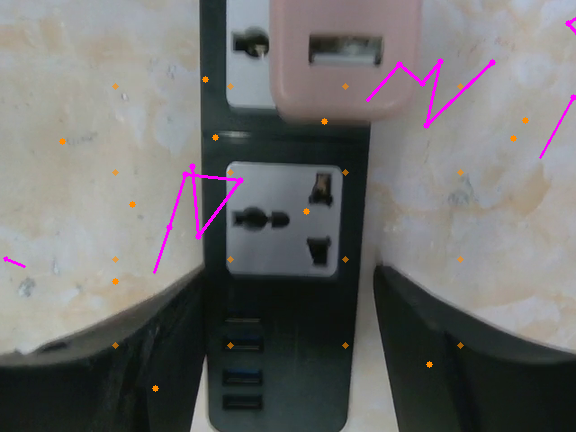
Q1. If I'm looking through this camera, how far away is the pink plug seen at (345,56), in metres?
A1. 0.070

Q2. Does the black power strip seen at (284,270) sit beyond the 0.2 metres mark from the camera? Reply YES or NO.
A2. NO.

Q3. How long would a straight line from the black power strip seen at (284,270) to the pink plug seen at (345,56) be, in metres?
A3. 0.068

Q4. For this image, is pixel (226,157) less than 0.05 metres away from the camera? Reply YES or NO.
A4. NO.

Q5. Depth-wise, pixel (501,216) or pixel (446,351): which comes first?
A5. pixel (446,351)

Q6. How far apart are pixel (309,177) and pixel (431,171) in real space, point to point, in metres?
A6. 0.056

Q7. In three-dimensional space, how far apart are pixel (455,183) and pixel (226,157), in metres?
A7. 0.086

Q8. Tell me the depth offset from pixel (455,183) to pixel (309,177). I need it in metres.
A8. -0.031

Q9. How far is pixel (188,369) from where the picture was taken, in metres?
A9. 0.113

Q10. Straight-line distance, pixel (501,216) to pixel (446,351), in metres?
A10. 0.091

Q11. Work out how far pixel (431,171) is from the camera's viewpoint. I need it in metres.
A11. 0.142

